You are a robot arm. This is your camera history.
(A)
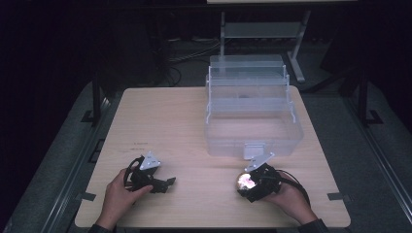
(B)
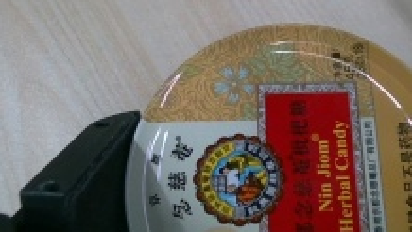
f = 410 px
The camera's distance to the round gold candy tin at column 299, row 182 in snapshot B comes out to 73 millimeters.
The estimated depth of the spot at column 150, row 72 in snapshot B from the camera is 131 millimeters.
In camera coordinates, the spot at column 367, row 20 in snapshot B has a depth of 127 millimeters.
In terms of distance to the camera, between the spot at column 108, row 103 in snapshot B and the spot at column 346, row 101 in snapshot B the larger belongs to the spot at column 108, row 103 in snapshot B.
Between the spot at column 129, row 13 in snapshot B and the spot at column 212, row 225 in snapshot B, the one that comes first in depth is the spot at column 212, row 225 in snapshot B.
